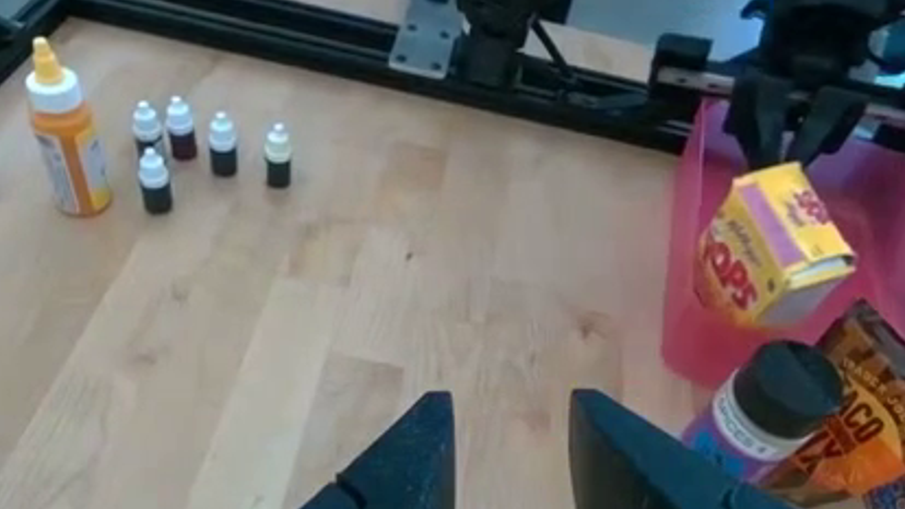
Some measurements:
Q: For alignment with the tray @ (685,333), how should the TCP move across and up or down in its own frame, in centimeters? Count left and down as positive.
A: [-14.0, 11.9]
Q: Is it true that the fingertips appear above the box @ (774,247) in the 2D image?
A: no
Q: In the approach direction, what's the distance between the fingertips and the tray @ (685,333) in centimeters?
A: 30.9
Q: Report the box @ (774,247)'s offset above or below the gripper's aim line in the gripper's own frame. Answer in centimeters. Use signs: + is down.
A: 5.2
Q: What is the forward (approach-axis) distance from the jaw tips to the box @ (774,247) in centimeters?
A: 26.9
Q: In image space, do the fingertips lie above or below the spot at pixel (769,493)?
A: above
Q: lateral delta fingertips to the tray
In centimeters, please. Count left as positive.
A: -14.0
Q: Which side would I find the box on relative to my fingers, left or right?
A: right
